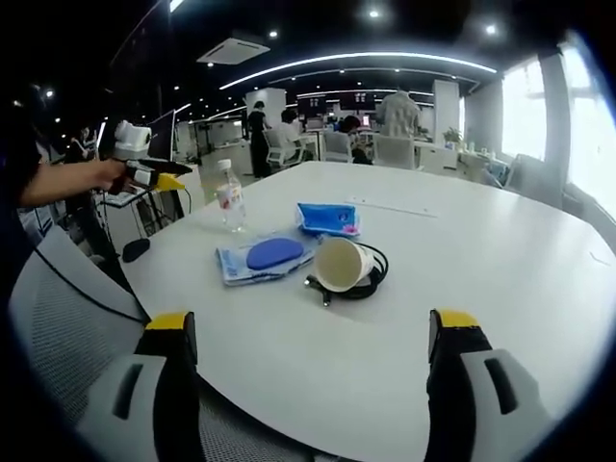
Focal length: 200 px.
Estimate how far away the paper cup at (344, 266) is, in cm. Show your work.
Real size ≈ 7.0 cm
Edges: (321, 243), (358, 280)
Apparent size = √((358 - 321)² + (280 - 243)²) = 52 px
Distance from the camera = focal length · real size / apparent size = 200 · 7.0 / 52 = 26.9 cm
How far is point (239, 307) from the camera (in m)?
0.275
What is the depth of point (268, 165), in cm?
355.2
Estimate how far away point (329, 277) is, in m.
0.271
